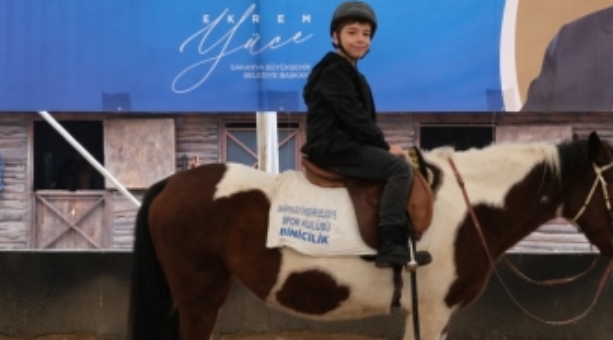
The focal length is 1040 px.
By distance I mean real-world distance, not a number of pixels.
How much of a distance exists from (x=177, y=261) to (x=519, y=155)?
1.89 meters

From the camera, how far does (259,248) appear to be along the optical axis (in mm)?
5352

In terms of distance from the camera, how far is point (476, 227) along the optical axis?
5.31m

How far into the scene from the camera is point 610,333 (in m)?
8.78

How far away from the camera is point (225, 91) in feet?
30.6

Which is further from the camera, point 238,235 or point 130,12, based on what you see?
point 130,12

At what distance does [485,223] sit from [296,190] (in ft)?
3.30

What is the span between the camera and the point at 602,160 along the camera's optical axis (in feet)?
17.9

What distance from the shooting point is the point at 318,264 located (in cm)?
526

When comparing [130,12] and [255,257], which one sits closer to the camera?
[255,257]

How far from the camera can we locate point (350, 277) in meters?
5.28

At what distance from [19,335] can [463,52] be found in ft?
15.2

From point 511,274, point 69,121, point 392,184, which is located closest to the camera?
point 392,184

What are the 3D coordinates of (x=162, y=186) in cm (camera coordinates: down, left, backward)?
(9, 77, -569)

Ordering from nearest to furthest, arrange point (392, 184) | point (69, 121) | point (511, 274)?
point (392, 184) → point (511, 274) → point (69, 121)

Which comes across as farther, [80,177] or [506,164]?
[80,177]

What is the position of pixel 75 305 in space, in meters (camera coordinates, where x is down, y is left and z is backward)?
(1.19, 2.02, -9.30)

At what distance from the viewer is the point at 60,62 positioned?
9.53 metres

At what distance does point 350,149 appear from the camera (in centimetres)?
528

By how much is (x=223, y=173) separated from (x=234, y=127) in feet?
40.9

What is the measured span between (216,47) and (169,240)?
411 cm

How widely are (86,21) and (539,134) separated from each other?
377 inches

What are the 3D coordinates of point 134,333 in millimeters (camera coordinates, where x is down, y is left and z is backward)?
(857, 895, -5517)
